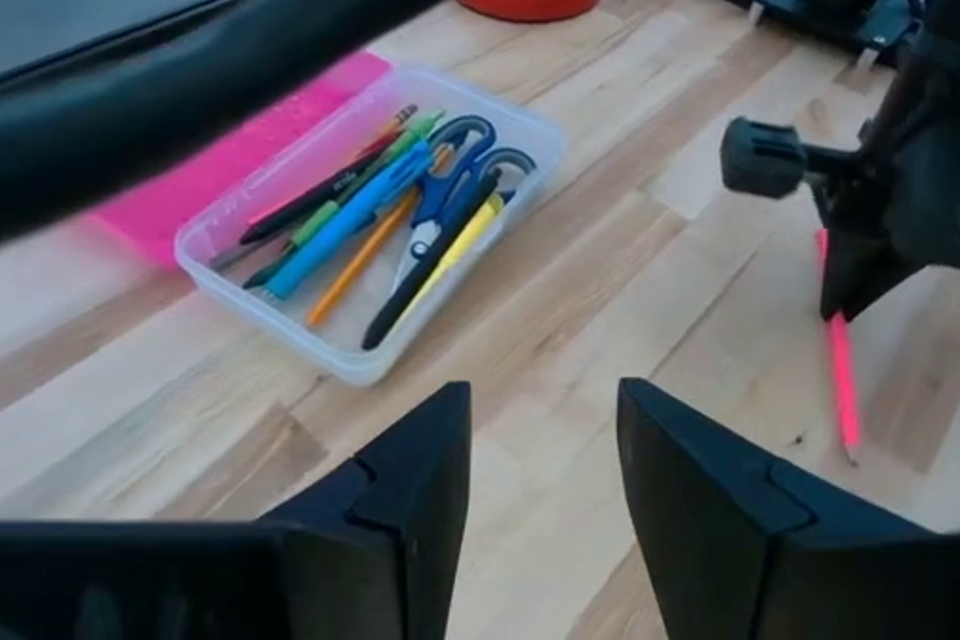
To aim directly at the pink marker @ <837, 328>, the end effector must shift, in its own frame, down.
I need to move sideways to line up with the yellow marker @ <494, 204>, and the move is 0.01 meters left.
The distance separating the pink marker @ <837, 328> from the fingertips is 0.31 meters.
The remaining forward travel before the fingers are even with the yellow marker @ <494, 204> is 0.27 meters.
